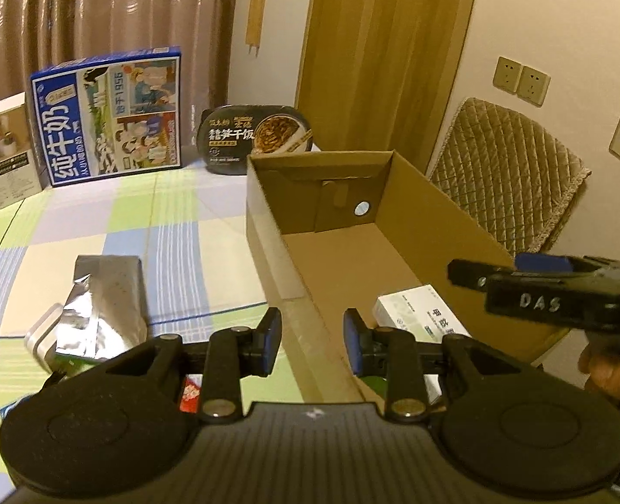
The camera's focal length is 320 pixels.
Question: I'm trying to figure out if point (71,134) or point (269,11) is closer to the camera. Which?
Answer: Point (71,134)

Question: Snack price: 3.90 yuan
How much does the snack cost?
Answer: The snack costs 3.90 yuan.

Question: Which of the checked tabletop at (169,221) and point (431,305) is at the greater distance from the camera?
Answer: The checked tabletop at (169,221)

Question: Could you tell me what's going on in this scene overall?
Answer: A table with a pastel checked covering holds several packages and an open box with a white carton inside. Black gripper parts fill the bottom edge, and another black gripper arm reaches in from the right with a hand near it. Behind the table are a curtain, a quilted chair back and wall sockets.

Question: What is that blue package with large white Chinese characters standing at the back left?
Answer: It's a carton of pure milk, going by the characters on it.

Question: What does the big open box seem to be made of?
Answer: It seems to be made of brown cardboard.

